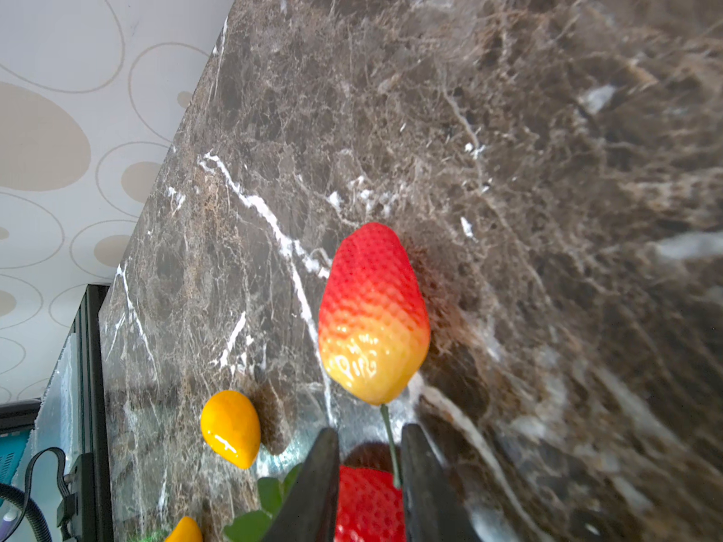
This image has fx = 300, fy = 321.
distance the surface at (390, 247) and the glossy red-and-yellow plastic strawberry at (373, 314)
around 2.6 centimetres
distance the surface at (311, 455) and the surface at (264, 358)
around 10.1 centimetres
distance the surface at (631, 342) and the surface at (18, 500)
around 50.1 centimetres
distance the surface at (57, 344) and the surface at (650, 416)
around 69.5 centimetres
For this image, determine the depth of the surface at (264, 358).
around 17.1 centimetres
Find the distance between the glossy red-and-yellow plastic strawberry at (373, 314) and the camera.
around 9.3 centimetres
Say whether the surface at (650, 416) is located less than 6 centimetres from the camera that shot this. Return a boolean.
false
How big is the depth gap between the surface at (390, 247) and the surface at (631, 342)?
around 3.2 centimetres
